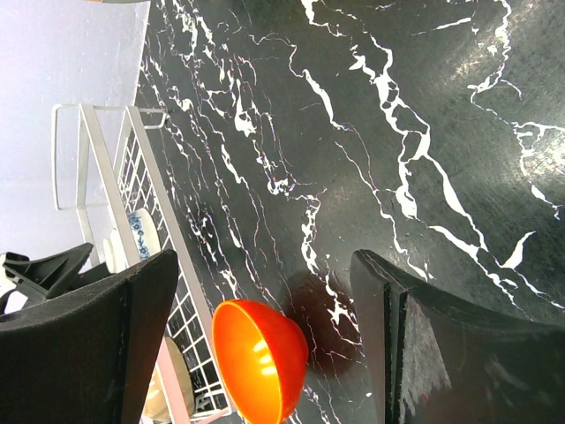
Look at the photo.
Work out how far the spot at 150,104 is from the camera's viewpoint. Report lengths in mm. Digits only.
548

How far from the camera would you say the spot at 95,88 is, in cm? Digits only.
57.4

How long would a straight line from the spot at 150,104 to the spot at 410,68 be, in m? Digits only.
0.462

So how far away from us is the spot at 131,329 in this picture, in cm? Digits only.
10.1

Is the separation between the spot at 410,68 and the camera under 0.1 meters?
no

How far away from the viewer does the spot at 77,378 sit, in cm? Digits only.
7.3

